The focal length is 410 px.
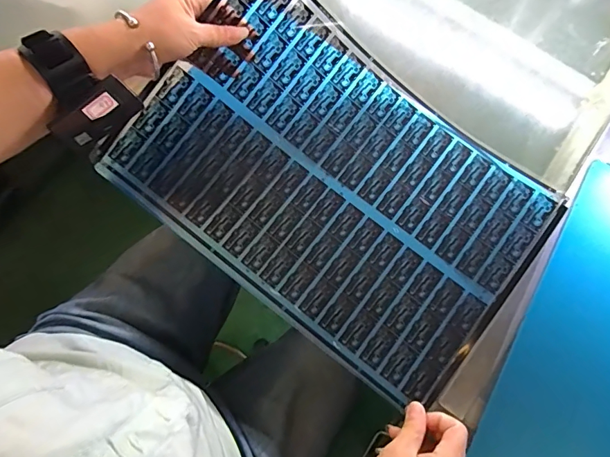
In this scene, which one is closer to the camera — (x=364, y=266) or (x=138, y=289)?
(x=364, y=266)

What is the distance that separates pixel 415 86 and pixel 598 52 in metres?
0.245

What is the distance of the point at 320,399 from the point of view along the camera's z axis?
51.7 centimetres

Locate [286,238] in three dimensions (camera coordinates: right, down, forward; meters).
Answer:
(-0.019, 0.011, 0.458)

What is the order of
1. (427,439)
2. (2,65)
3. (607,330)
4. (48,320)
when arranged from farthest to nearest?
(48,320) > (607,330) > (427,439) > (2,65)

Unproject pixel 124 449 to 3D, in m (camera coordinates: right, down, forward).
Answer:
(-0.106, 0.130, 0.257)

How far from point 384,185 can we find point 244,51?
0.215 meters

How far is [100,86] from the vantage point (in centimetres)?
35.5

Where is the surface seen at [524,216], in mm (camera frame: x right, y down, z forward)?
(244, -13, 439)

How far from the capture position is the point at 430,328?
0.434 m

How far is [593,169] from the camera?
1.502 feet

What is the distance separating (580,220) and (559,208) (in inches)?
1.82

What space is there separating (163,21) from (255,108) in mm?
128

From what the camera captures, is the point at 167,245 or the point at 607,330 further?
the point at 167,245

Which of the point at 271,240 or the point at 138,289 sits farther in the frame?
the point at 138,289

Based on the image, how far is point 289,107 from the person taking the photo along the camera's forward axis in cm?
46.9

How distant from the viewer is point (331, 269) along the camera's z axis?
1.474ft

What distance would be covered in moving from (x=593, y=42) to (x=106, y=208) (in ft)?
4.167

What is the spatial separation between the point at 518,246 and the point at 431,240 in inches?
3.68

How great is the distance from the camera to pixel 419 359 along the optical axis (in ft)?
1.408

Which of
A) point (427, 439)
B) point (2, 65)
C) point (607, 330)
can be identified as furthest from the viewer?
point (607, 330)

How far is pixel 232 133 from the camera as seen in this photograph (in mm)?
471

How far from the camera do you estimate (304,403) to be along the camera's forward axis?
1.661ft
